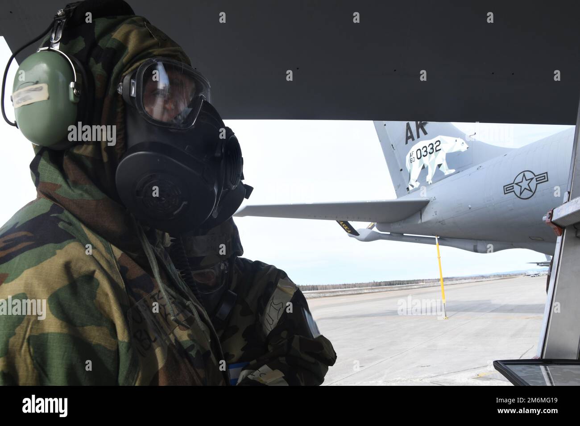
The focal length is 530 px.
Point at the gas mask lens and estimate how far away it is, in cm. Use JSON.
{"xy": [167, 92], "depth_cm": 75.4}
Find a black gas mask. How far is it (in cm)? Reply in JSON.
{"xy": [176, 152], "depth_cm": 73.8}
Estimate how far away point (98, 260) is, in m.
0.67
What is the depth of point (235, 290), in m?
0.98
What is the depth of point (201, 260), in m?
0.98
